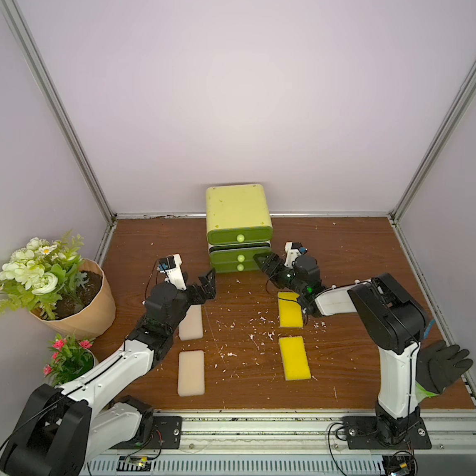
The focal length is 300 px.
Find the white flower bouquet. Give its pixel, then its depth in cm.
(36, 276), 66.9 cm
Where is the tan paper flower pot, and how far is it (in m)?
(96, 318), 0.792 m
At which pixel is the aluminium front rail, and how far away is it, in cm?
(206, 434), 76.3 cm
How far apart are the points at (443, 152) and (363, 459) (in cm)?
93.8
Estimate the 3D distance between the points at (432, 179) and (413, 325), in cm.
73.9
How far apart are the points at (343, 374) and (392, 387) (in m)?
0.241
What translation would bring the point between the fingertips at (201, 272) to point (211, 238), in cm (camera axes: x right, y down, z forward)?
2.5, -9.6, 7.0
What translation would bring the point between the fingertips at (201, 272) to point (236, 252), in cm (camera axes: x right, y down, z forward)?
9.8, -5.2, 11.1
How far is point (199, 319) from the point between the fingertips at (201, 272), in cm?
18.0
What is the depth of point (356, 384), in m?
0.825
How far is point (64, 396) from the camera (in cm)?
44.6
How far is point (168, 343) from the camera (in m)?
0.649
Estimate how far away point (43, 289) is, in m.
0.675
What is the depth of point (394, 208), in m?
1.245
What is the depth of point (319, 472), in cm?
70.4
